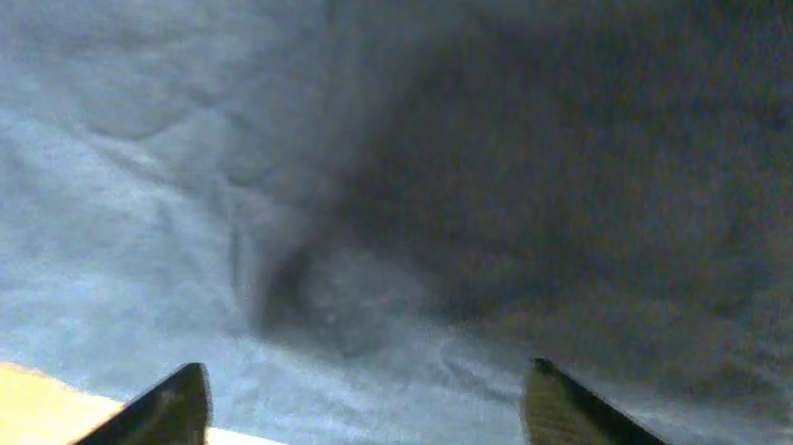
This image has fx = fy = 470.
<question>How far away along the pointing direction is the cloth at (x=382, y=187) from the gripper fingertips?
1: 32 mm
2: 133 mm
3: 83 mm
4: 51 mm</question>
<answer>4</answer>
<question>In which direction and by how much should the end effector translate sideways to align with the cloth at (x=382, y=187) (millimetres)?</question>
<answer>right 5 mm</answer>
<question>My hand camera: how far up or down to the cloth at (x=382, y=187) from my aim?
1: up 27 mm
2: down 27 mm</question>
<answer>1</answer>
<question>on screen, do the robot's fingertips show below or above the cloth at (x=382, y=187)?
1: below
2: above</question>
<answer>1</answer>
